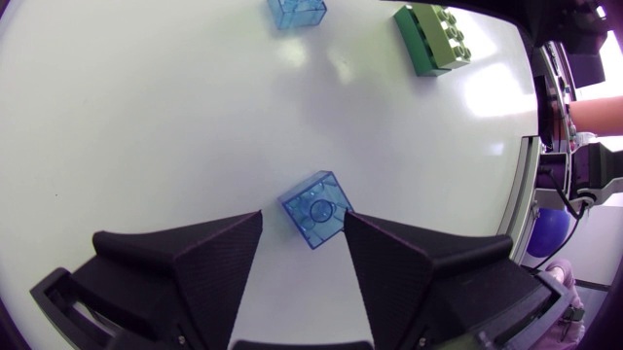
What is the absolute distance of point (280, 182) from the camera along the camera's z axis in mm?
131

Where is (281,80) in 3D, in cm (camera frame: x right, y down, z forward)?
(-1.2, -4.9, 13.2)

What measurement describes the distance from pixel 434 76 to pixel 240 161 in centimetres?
17.9

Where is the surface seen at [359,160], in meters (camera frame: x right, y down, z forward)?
(0.039, 0.002, 0.144)

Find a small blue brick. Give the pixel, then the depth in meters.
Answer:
(316, 208), 0.131 meters

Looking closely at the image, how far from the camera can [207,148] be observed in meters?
0.121

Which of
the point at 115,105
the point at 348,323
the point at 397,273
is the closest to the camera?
the point at 397,273

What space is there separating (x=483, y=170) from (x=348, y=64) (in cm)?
19.0

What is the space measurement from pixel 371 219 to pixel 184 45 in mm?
152

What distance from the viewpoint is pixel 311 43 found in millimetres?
137

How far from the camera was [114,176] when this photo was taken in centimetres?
10.5

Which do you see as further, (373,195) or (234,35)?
(373,195)

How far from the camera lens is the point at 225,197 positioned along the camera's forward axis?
0.123m

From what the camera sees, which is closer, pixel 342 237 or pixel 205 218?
pixel 205 218

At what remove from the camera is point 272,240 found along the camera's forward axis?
12.9 cm

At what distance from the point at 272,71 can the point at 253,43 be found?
0.079 ft

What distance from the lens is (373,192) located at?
146mm

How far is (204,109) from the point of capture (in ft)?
0.396
